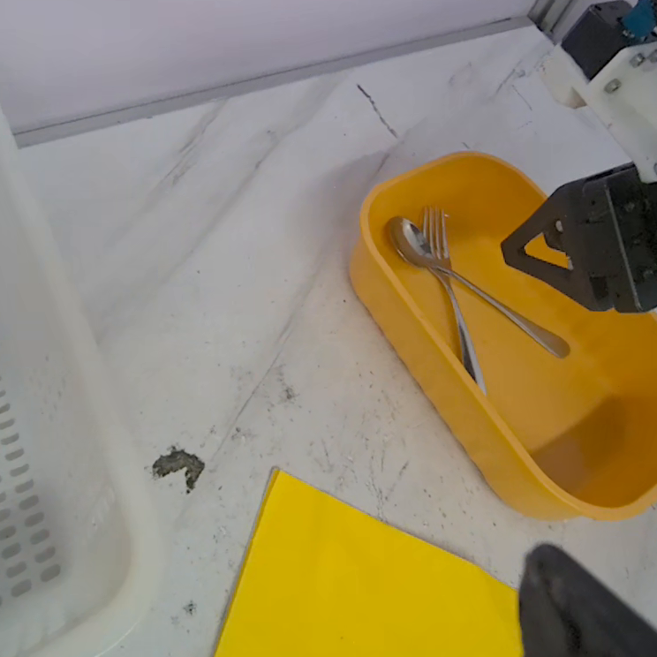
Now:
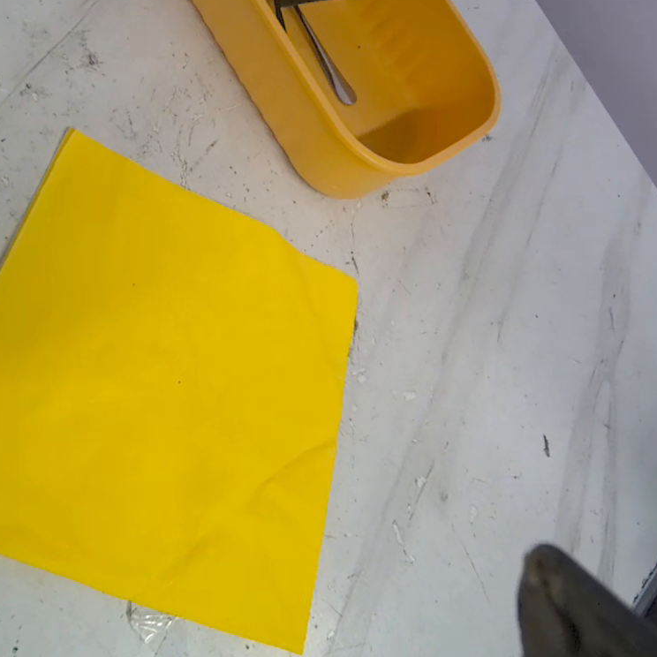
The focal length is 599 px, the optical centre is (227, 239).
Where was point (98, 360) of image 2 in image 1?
out of view
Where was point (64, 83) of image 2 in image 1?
[267, 421]
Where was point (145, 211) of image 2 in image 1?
[346, 551]
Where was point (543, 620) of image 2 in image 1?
on the gripper
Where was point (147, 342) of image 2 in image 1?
out of view
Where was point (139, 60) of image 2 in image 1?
[330, 386]
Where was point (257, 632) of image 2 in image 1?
out of view
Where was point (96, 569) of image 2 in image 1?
out of view
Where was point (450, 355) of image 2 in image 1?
out of view
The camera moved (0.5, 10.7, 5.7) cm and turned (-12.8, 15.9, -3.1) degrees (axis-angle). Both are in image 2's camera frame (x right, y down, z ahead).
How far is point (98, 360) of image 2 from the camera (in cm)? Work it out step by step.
Match in image 1: out of view, so can't triangulate
Depth by eye ~ 29.8 cm
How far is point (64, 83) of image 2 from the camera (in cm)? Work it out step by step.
Match in image 1: (267, 421)
Lens distortion: small, but non-square pixels can throw off triangulation
Depth by eye ~ 35.0 cm
